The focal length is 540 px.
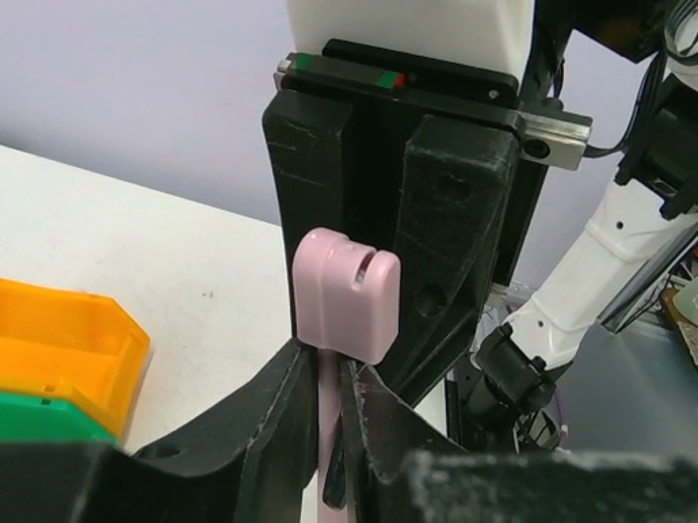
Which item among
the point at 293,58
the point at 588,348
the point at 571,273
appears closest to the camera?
the point at 293,58

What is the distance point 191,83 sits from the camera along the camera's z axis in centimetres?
73.3

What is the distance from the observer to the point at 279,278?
0.730 m

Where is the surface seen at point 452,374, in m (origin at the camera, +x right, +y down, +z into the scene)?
(0.134, 0.148, 0.691)

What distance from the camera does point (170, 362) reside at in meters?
0.578

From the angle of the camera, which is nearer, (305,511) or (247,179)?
(305,511)

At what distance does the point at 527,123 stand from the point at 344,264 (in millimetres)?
55

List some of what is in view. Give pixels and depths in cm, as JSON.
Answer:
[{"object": "cap", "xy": [346, 291], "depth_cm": 11.5}]

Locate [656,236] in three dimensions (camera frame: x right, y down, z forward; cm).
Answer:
(25.1, -2.0, 43.6)

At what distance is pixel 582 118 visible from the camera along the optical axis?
4.97 inches

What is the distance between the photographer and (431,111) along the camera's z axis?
4.83 inches

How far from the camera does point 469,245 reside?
5.03 inches

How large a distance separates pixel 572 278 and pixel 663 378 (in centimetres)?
45.8

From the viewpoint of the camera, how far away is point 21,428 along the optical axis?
17.02 inches

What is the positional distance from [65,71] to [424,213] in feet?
2.552

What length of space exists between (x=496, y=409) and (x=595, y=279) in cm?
20.5

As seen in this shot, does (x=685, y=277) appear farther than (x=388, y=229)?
Yes

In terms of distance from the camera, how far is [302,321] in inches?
4.95
